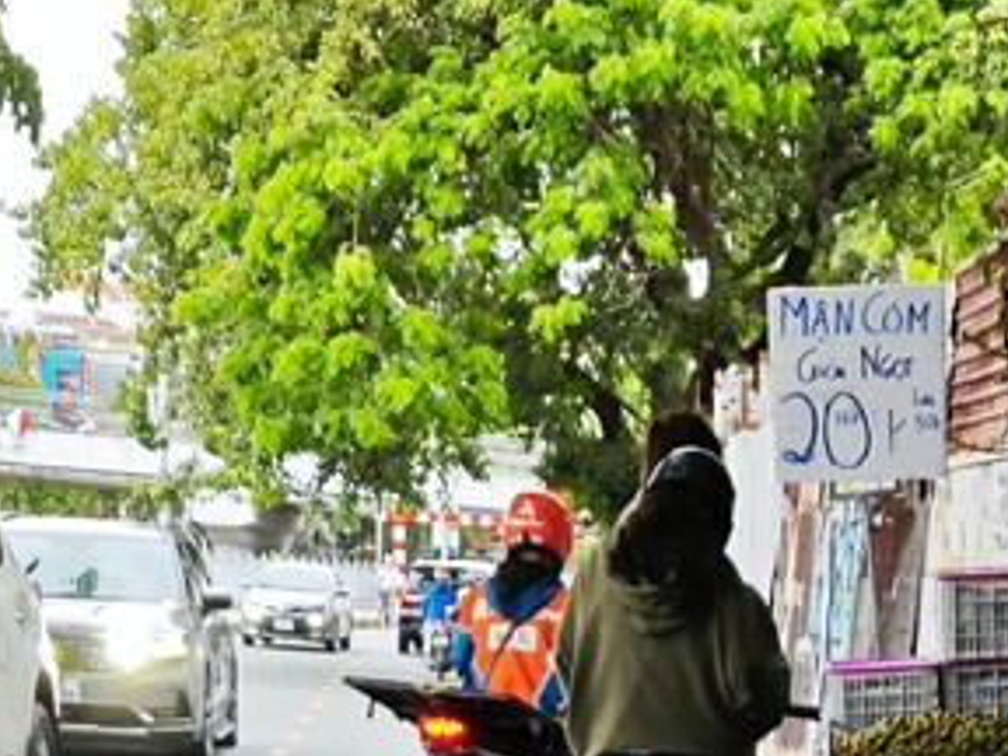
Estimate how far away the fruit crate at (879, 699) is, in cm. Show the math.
Endpoints: (820, 697), (938, 692)
Physical span ≈ 37.0 cm
Span in the image = √((938 - 820)² + (697 - 692)²) = 118 px
Focal length ≈ 2430 px
Depth = focal length × physical span / span in the image = 2430 × 37.0 / 118 = 761.9 cm
